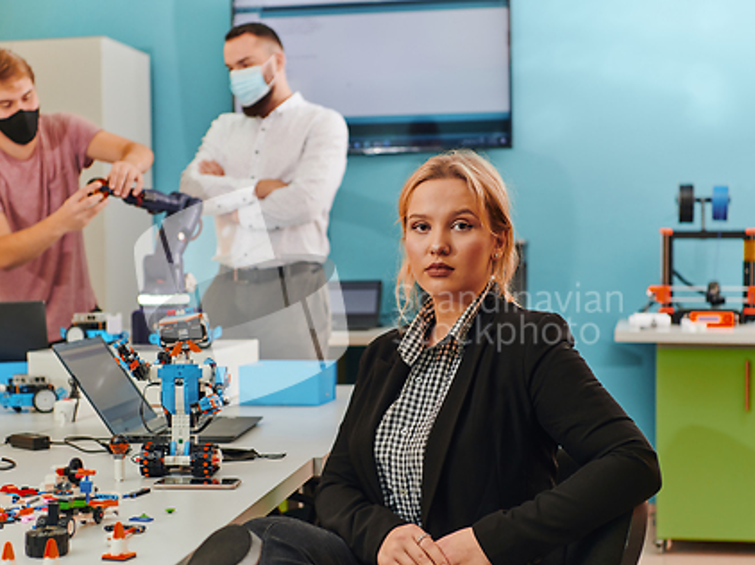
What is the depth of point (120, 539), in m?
0.97
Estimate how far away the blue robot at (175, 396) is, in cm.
139.9
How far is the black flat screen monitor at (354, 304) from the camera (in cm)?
344.7
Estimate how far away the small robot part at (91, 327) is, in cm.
209.4
